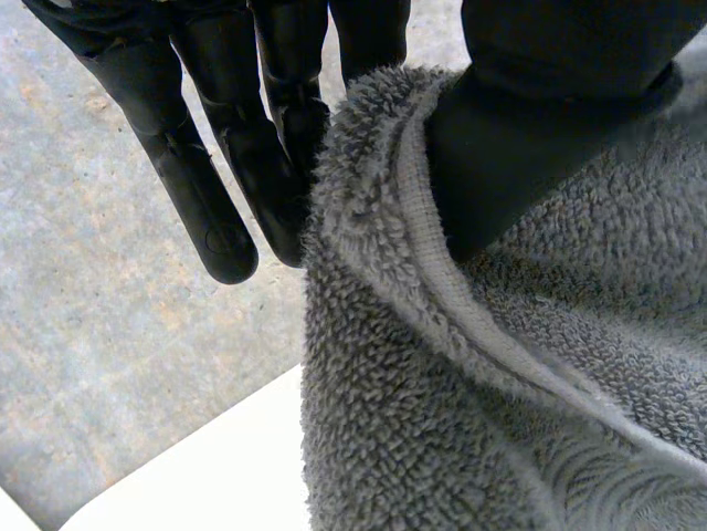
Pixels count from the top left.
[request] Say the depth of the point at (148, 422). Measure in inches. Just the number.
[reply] 21.9
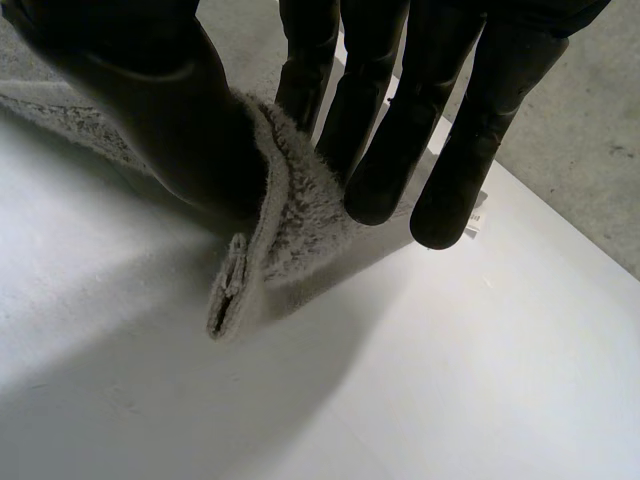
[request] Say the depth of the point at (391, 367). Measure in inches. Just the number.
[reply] 10.7
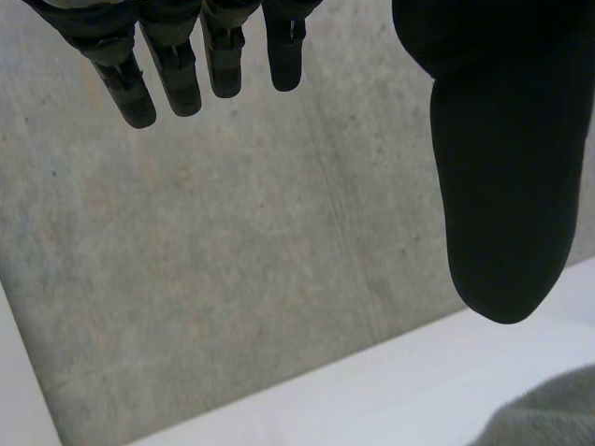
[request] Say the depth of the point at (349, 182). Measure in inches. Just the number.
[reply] 27.1
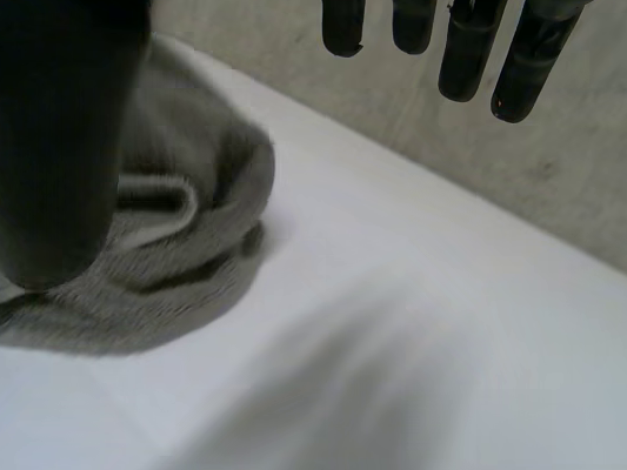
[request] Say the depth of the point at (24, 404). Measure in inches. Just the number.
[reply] 10.6
